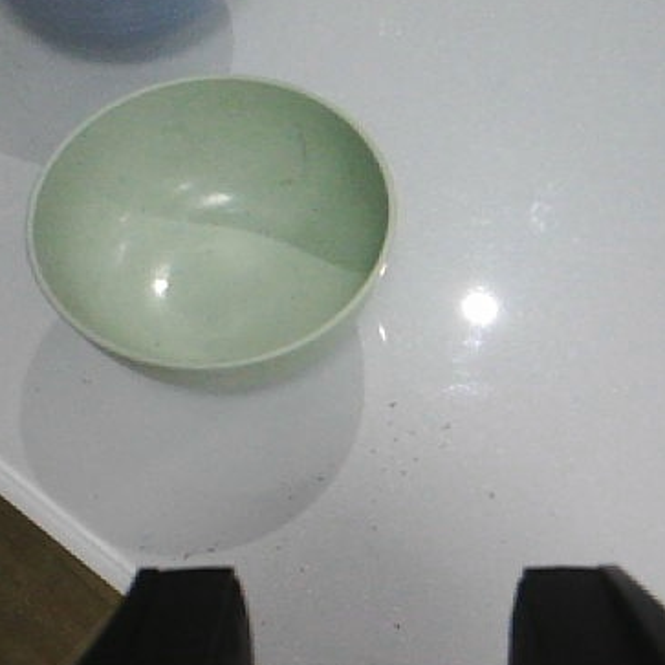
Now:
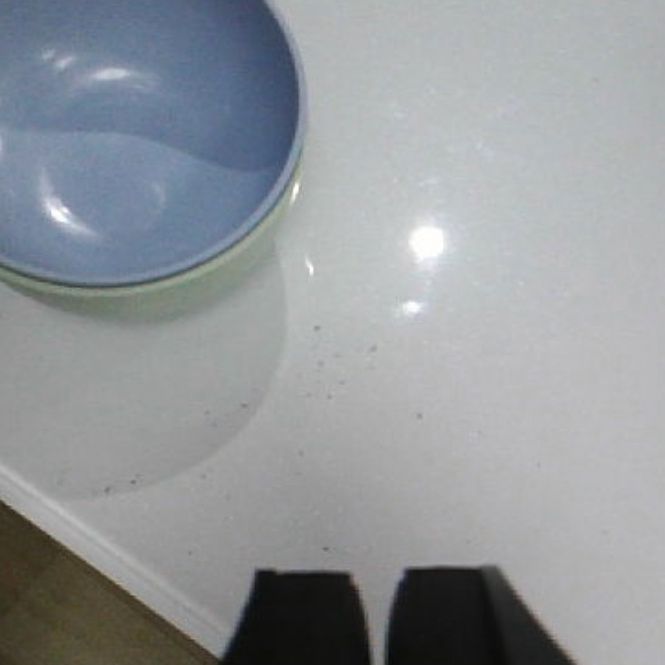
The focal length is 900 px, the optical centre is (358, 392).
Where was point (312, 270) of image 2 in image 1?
[389, 350]
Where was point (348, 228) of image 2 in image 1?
[425, 309]
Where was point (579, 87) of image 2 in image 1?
[652, 178]
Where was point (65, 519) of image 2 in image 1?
hidden
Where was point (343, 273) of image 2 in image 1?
[419, 353]
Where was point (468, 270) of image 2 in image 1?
[540, 353]
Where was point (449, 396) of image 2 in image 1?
[521, 477]
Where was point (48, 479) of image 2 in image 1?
[131, 544]
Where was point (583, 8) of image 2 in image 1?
[656, 103]
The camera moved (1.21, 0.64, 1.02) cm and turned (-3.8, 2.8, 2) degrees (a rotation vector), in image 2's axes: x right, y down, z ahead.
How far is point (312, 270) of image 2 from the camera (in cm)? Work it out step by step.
Same point in image 1: (389, 350)
Lens distortion: small
With the camera's turn undone = (389, 350) rotated by (3.8, -2.8, -2) degrees = (343, 290)
Parallax in x = 343 - 312 = 31 px
Pixels from centre = 343 - 358 = -15 px
Depth = (focal length * move right - pixels from centre * move ahead) / parallax = (900 * 1.21 - (-15) * 1.02) / 31 = (1089 - (-15.3)) / 31 = 1104.3 / 31 = 35.6 cm
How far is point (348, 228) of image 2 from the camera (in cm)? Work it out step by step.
Same point in image 1: (425, 309)
Lens distortion: small
With the camera's turn undone = (425, 309) rotated by (3.8, -2.8, -2) degrees = (377, 247)
Parallax in x = 377 - 348 = 29 px
Pixels from centre = 377 - 358 = 19 px
Depth = (focal length * move right - pixels from centre * move ahead) / parallax = (900 * 1.21 - 19 * 1.02) / 29 = (1089 - 19.38) / 29 = 1069.62 / 29 = 36.9 cm
